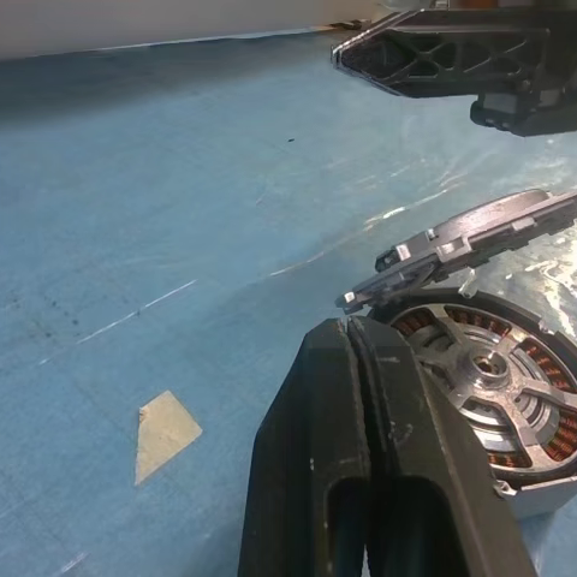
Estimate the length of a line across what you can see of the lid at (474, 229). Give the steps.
Physical size ≈ 2.0 cm
Edges: (467, 212), (488, 260)
Size in the image = √((488 - 467)² + (260 - 212)²) = 52 px
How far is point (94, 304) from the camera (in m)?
0.219
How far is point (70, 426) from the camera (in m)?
0.171
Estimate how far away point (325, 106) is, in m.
0.463
